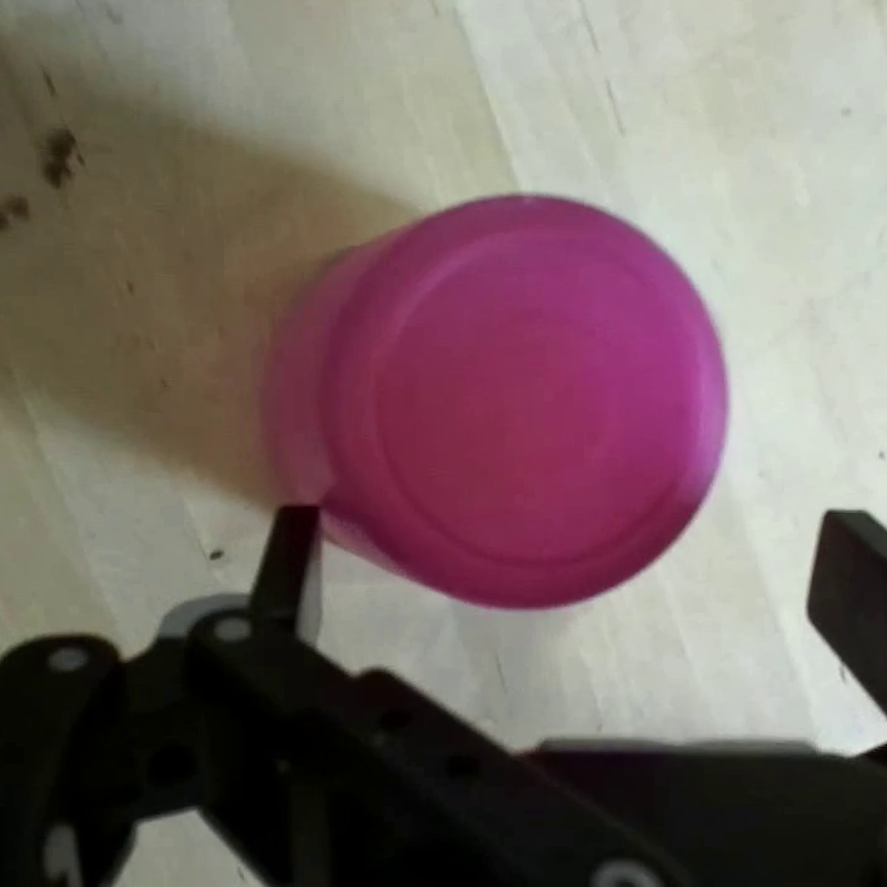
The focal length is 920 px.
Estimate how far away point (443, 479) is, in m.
0.125
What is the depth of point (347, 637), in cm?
20.6
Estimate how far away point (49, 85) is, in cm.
19.3
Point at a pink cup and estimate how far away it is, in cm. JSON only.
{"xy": [498, 397], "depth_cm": 12.5}
